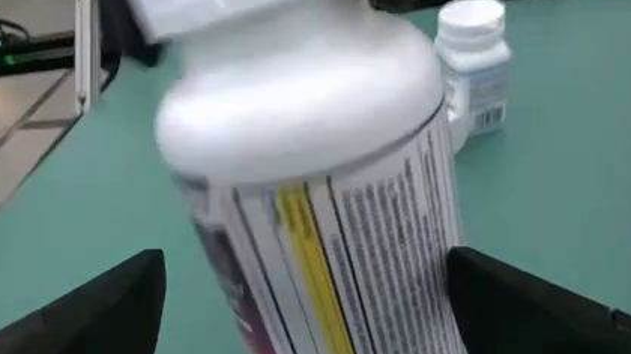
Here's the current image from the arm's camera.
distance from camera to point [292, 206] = 8 cm
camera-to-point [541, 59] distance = 40 cm
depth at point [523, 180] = 32 cm
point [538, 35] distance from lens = 43 cm
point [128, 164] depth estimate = 40 cm
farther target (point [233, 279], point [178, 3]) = point [233, 279]
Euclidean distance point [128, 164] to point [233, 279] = 34 cm
